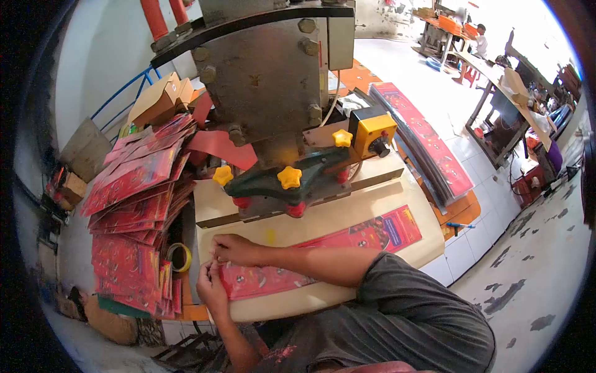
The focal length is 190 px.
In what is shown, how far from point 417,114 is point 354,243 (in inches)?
20.89

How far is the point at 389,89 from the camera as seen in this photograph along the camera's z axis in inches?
26.76

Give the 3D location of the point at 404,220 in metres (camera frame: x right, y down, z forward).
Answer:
(0.271, 0.104, 0.461)

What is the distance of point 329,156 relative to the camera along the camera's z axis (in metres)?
0.358

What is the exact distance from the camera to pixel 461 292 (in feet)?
2.488

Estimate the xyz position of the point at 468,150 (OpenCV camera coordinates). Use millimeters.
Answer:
(1986, -373, 1663)

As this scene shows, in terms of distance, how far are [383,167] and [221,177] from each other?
0.458 meters

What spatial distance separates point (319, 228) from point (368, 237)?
0.130 m

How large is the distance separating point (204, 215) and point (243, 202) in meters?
0.224

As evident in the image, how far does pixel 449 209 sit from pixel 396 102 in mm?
438

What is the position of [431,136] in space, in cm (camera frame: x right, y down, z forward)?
(43.6, -15.6, 54.2)

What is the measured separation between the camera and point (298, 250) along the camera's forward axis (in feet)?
1.307

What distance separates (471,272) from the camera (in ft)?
3.106

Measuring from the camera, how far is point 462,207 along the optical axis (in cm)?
46.1

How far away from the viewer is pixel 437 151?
0.508 m

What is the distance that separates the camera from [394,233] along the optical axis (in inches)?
17.68

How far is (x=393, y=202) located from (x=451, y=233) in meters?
0.224

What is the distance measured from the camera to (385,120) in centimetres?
31.9
